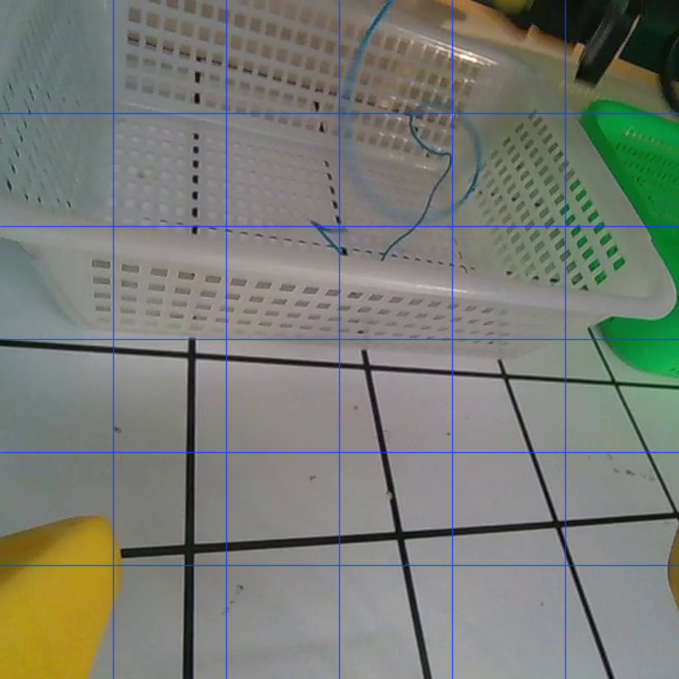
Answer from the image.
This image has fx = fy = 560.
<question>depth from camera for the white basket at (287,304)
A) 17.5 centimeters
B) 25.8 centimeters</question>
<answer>B) 25.8 centimeters</answer>
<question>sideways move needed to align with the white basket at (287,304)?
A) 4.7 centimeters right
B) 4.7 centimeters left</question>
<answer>B) 4.7 centimeters left</answer>
